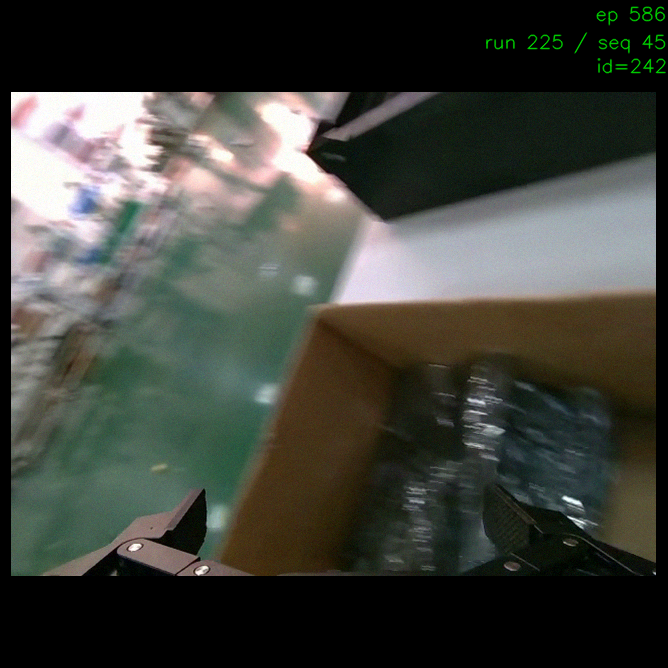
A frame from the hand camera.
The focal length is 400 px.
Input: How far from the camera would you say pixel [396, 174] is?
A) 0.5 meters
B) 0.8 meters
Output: A)
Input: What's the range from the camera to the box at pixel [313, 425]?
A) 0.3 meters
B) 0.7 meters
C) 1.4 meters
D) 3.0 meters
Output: A)
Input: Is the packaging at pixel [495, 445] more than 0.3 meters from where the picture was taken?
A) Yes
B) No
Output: B)
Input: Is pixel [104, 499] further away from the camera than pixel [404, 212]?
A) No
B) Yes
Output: B)
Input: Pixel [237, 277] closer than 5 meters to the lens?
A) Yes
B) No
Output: A)
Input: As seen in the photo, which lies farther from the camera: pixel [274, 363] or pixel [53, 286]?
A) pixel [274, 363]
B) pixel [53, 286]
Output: B)
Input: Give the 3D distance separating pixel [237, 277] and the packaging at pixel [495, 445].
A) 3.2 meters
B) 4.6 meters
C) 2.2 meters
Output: A)
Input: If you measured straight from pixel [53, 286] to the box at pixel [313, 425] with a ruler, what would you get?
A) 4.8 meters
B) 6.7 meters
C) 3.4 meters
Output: B)
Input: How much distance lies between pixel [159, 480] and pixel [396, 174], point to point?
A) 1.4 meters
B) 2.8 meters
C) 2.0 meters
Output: B)
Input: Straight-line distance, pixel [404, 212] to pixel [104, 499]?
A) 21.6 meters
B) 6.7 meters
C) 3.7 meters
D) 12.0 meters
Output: C)
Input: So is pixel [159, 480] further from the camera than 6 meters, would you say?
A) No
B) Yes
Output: A)
